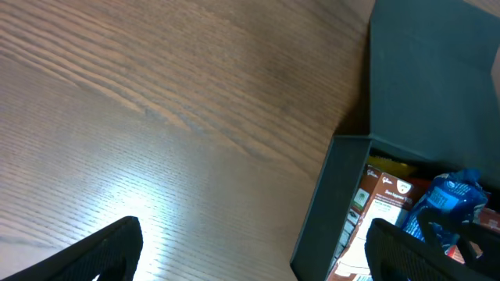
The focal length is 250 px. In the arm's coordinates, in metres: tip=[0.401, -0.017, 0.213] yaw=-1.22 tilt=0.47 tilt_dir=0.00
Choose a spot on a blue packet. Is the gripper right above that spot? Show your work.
Blue packet: pixel (449, 198)
Spot straight below the gripper: (220, 164)
Error right in the picture ~ 0.208 m
Error up in the picture ~ -0.022 m
Picture right, in the arm's axes = (cos(yaw), sin(yaw)) = (cos(-1.22), sin(-1.22)) = (0.344, -0.939)
Picture up, in the arm's axes = (-sin(yaw), cos(yaw)) = (0.939, 0.344)
Move = error right * picture right + error up * picture up = 0.208 * (0.344, -0.939) + (-0.022) * (0.939, 0.344) = (0.051, -0.203) m
New position = tip + move = (0.401, -0.017) + (0.051, -0.203) = (0.452, -0.220) m
Length of the move = sqrt(0.051**2 + (-0.203)**2) = 0.209 m
Lined up (within 0.02 m)? 0.209 >= 0.02, so no
